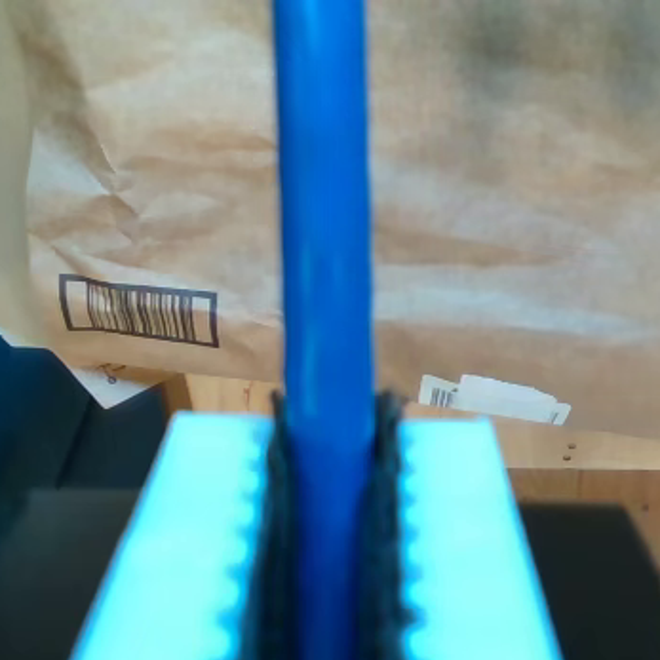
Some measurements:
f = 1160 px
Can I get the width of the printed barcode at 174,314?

2.5 cm

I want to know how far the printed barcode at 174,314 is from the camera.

56.2 cm

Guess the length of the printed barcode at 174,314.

7.3 cm

